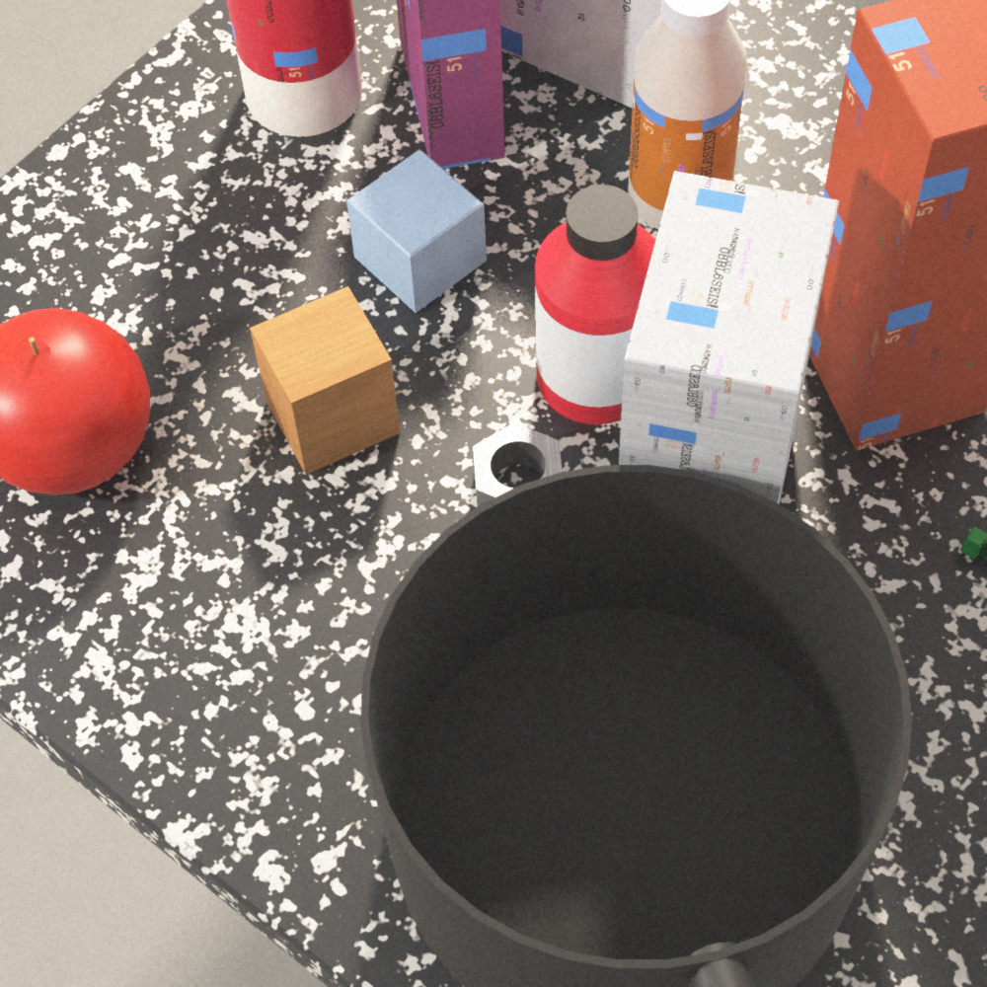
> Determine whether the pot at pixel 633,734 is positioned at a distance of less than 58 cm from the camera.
no
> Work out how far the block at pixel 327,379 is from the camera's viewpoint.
about 87.7 cm
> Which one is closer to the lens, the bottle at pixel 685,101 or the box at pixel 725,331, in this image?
the box
